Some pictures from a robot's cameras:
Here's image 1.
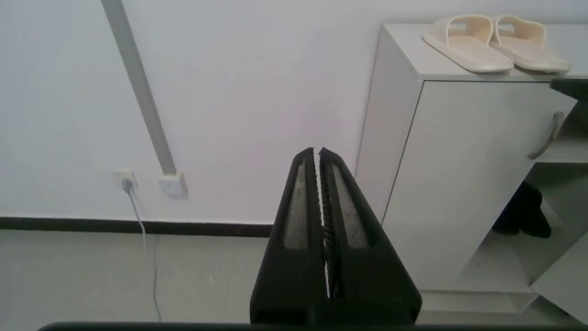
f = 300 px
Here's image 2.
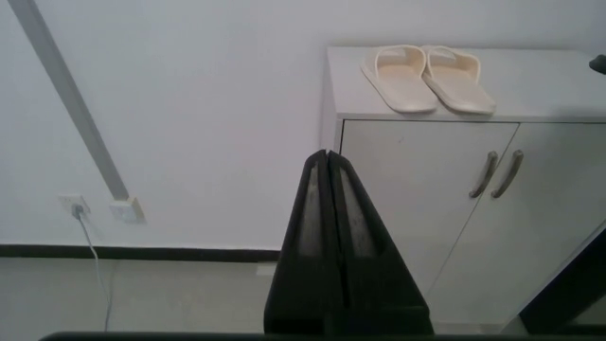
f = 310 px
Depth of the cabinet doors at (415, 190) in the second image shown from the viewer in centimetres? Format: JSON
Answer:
{"result_cm": 47.5}
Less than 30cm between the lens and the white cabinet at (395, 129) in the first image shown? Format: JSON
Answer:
{"result": false}
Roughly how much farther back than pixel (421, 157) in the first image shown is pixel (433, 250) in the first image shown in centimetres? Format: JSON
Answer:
{"result_cm": 18.6}
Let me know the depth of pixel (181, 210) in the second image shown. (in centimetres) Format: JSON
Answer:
{"result_cm": 88.3}
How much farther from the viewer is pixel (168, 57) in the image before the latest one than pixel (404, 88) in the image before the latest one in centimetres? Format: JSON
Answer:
{"result_cm": 19.2}
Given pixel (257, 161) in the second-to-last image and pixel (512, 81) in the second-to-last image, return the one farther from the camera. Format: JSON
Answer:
{"result": "pixel (257, 161) in the second-to-last image"}
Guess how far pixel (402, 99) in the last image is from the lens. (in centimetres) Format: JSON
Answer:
{"result_cm": 39.1}
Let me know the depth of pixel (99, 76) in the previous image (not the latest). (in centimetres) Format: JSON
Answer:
{"result_cm": 69.7}
